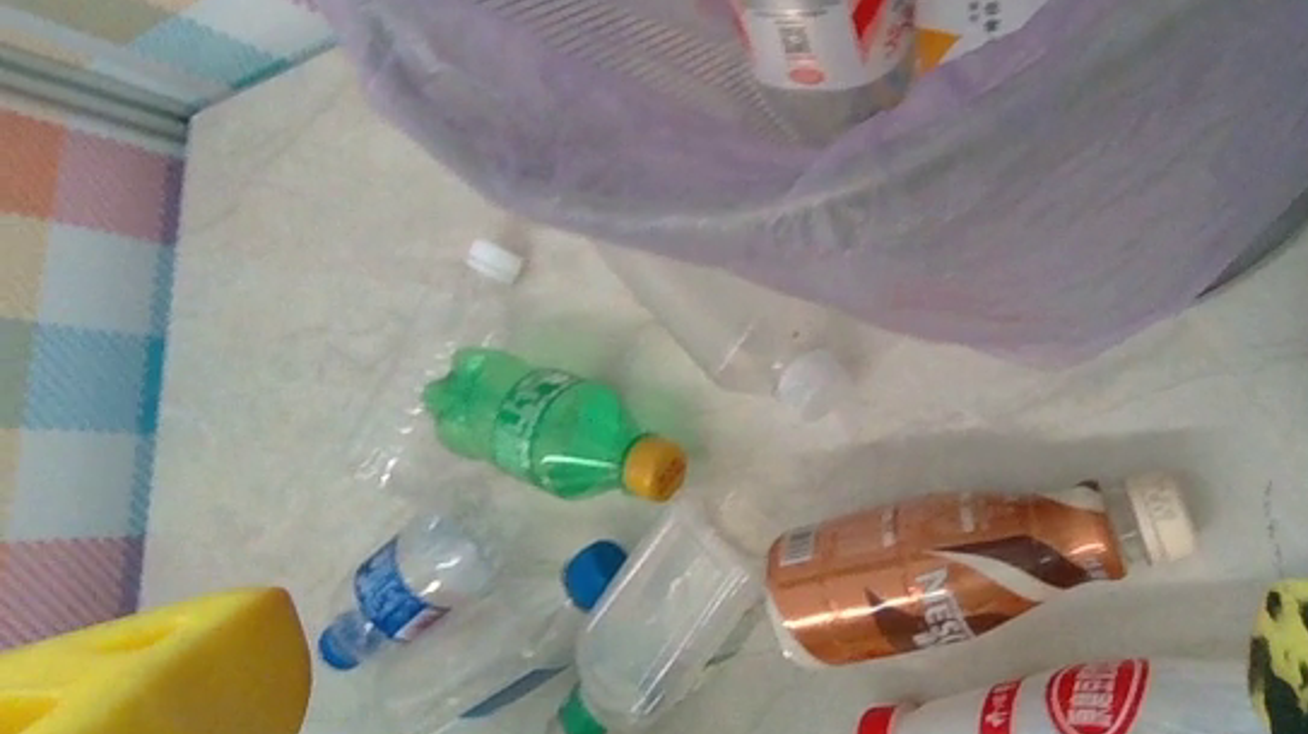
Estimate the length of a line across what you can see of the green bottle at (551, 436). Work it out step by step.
True size ≈ 5.7 cm
Opposite edges: (536, 484), (572, 375)
Size in the image = √((572 − 536)² + (484 − 375)²) = 115 px
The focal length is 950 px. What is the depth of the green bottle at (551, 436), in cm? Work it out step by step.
Depth = focal length × true size / size in the image = 950 × 5.7 / 115 = 47.1 cm
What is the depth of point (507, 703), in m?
0.492
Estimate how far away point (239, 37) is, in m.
0.765
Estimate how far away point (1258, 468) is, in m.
0.352
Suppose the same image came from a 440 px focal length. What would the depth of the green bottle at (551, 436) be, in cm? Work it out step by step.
Depth = focal length × true size / size in the image = 440 × 5.7 / 115 = 21.8 cm
